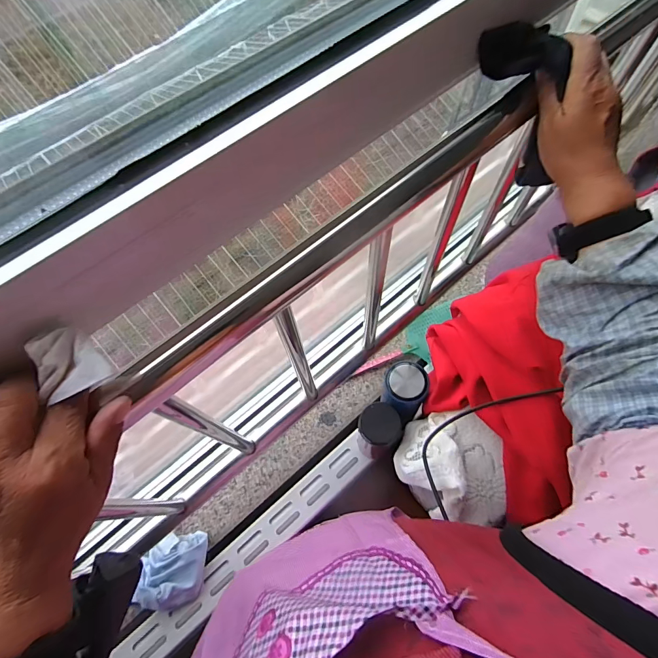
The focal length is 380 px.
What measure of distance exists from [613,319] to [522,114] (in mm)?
218

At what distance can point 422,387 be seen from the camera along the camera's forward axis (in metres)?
0.53

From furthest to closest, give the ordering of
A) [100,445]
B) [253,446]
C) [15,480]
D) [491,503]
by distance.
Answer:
[253,446] → [491,503] → [100,445] → [15,480]

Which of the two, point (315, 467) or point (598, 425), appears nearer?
point (598, 425)

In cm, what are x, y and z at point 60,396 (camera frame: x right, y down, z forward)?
(-16.9, 4.2, 23.8)

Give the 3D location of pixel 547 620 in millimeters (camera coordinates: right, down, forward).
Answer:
(116, 155, 202)

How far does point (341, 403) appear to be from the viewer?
74.8cm

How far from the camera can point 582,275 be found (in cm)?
31.6

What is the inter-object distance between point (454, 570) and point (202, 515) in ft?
1.80

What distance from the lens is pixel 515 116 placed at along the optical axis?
1.243 ft

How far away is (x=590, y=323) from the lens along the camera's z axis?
0.33 meters

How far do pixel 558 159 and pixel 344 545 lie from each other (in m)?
0.40

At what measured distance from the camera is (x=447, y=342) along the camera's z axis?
536 millimetres

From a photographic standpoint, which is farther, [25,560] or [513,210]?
[513,210]

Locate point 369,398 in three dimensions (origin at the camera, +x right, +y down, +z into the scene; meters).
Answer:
(0.081, 0.138, 0.750)

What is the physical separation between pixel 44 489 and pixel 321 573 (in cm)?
20.0

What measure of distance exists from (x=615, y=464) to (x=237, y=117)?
0.35m

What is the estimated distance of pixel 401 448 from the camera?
0.55m

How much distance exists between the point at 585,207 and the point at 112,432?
0.42 m

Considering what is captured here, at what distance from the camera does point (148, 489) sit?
631 mm

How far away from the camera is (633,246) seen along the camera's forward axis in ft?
1.00

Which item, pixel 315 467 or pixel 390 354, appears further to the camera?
pixel 390 354

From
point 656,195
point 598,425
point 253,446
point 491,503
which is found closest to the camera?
point 598,425
